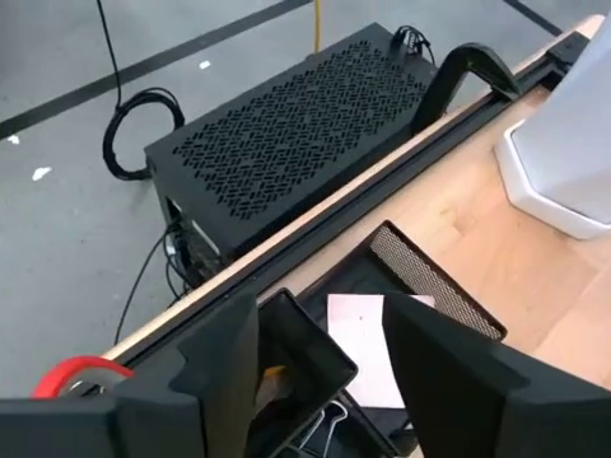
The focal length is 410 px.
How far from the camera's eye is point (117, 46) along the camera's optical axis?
1.54m

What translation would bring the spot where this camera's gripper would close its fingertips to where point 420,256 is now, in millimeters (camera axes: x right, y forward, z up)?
(74, 173, 2)

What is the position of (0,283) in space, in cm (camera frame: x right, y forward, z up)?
(-82.8, 105.7, -14.7)

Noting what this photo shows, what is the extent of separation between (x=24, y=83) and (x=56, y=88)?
11.5 centimetres

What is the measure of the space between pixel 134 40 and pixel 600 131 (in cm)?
168.7

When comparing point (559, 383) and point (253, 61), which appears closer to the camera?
point (559, 383)

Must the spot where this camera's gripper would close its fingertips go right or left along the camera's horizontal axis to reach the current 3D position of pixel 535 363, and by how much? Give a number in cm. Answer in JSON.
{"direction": "right", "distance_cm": 3.4}

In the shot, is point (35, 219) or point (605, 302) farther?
point (35, 219)

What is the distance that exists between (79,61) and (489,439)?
177.5 cm

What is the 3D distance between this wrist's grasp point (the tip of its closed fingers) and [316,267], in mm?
201

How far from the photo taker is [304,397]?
0.756 feet

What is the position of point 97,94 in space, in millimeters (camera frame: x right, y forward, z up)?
(-738, 1411, 476)

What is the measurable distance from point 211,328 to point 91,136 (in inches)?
57.46

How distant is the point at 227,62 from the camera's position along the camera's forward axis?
158.4 centimetres

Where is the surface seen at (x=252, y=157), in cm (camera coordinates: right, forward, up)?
(-9.0, 68.8, 12.0)

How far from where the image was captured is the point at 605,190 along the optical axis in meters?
0.32

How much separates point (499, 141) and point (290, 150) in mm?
377

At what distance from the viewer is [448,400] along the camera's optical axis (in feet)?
0.24

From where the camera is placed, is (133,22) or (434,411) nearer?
(434,411)

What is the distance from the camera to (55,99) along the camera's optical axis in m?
1.37

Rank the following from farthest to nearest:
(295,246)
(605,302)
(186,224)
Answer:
(186,224) > (605,302) > (295,246)

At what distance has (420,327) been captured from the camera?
0.08 meters

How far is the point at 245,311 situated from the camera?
0.09 meters

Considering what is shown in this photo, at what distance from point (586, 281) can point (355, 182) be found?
20.5 centimetres

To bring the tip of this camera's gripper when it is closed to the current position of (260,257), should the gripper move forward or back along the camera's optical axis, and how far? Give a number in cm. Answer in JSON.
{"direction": "forward", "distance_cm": 18.1}

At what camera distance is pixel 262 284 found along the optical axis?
28.3 cm

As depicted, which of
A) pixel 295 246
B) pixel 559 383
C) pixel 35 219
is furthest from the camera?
pixel 35 219
